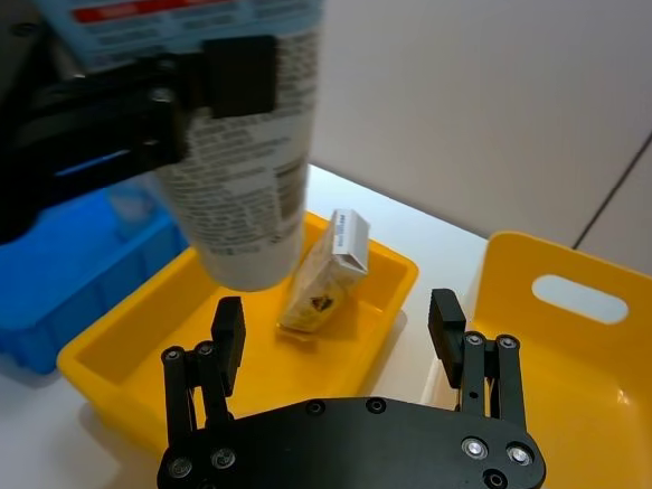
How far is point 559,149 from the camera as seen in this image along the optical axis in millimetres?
490

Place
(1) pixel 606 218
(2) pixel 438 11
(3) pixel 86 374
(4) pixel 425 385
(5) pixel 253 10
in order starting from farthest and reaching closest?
(1) pixel 606 218 → (2) pixel 438 11 → (4) pixel 425 385 → (3) pixel 86 374 → (5) pixel 253 10

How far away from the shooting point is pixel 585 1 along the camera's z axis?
1.306 ft

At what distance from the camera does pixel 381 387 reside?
390 mm

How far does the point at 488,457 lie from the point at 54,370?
355 mm

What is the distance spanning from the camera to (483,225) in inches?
23.21

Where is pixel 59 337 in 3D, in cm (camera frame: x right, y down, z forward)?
(-20.5, 7.2, 33.4)

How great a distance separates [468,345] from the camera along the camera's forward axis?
0.15m

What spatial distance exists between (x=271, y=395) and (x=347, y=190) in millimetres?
321

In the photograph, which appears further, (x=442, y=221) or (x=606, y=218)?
(x=442, y=221)

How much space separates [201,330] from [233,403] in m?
0.08

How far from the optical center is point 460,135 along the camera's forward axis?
53.3cm

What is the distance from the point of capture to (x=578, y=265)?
0.39m

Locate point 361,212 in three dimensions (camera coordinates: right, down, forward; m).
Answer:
(0.047, -0.043, 0.577)

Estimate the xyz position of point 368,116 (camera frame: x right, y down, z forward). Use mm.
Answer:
(56, -167, 575)

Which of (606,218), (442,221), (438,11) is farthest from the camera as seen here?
(442,221)

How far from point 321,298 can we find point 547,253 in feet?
0.67

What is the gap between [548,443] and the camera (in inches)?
14.89

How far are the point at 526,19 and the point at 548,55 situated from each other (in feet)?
0.14

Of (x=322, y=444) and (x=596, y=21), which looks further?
(x=596, y=21)

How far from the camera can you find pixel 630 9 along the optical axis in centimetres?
38.6

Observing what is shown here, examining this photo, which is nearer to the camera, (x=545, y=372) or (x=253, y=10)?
(x=253, y=10)

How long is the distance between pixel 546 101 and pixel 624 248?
0.21m
